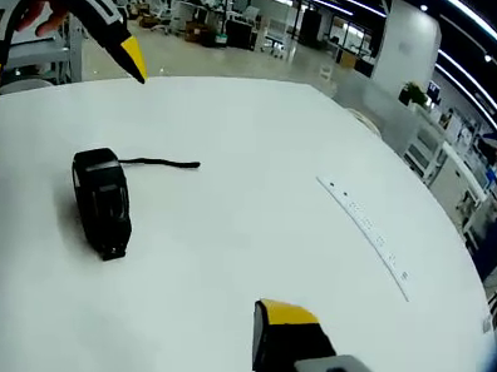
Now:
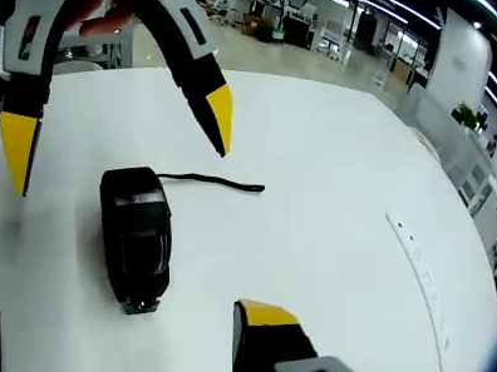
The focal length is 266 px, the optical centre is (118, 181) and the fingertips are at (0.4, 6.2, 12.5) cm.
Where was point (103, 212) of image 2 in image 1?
[76, 182]
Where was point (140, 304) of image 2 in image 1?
[112, 250]
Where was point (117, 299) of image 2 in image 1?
[94, 249]
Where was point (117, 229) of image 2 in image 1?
[88, 189]
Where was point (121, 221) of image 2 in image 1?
[90, 183]
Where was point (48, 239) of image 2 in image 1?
[32, 218]
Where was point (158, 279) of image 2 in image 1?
[123, 227]
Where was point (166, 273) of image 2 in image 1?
[128, 222]
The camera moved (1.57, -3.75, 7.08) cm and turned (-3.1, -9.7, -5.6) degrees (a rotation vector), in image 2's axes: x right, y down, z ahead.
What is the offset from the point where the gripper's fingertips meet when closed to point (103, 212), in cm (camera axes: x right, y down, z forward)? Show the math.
In image 1: (76, 182)
Lens distortion: small
Without the rotation = (76, 182) rotated by (3.1, 9.7, 5.6) degrees = (122, 166)
Shift in y = 166 − 212 = -46 px
Pixels from centre = 166 − 181 = -15 px
Depth = (focal length × move down − pixels from centre × move ahead) ÷ shift = (266 × (-3.75) − (-15) × 7.08) ÷ (-46) = (-997.5 − (-106.2)) ÷ (-46) = -891.3 ÷ (-46) = 19.4 cm
Right of the camera = (x − centre x) × depth ÷ focal length = (103 − 118) × 19.4 ÷ 266 = -1.1 cm
Down from the camera = (y − centre y) × depth ÷ focal length = (212 − 181) × 19.4 ÷ 266 = 2.3 cm
Offset = (right, down, depth) − fingertips = (-1.1, 2.3, 19.4) − (0.4, 6.2, 12.5) = (-1.5, -3.9, 6.9) cm
Between the fingers? no
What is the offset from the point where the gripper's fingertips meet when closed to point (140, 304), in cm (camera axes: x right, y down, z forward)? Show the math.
In image 1: (112, 250)
Lens distortion: too large to triangulate
Depth ≈ 18.4 cm
Right of the camera ≈ 1.7 cm
Down from the camera ≈ 9.3 cm
Offset = (right, down, depth) − fingertips = (1.7, 9.3, 18.4) − (0.4, 6.2, 12.5) = (1.3, 3.1, 5.9) cm
Between the fingers? no
